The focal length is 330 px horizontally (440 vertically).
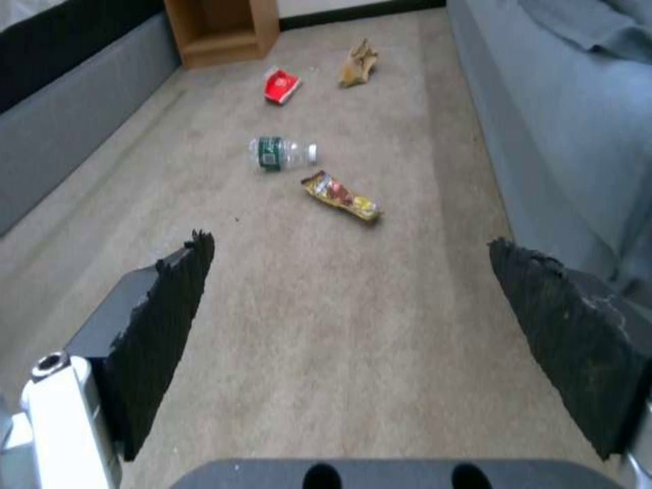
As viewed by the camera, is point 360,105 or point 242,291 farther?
point 360,105

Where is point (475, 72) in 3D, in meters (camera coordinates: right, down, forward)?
(0.371, -0.328, 0.826)

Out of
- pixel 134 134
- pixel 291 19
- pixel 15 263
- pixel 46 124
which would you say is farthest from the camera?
pixel 291 19

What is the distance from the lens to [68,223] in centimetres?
85.7

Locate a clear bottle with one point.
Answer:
[282,153]

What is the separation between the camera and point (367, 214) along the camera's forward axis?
26.26 inches

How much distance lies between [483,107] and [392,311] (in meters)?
0.470

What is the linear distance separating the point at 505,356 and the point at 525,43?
1.062 feet

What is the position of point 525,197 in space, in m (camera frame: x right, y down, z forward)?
(0.308, -0.057, 0.513)

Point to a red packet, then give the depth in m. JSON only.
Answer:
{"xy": [281, 86], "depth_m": 1.135}

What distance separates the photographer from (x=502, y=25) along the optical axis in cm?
54.1

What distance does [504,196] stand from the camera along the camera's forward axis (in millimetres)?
634

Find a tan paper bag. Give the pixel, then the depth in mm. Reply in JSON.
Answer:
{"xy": [358, 62], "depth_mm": 1139}

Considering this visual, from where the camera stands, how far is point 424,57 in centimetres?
118.4

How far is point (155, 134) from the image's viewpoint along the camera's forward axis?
3.713ft

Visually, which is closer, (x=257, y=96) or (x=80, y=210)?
(x=80, y=210)

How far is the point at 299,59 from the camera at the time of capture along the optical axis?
54.46 inches

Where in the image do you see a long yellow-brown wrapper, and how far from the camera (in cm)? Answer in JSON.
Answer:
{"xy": [341, 195], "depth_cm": 72.7}

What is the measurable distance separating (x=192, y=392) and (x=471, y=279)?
0.467 m

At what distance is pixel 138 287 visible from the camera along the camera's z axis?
0.271ft

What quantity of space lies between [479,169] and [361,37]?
35.73 inches
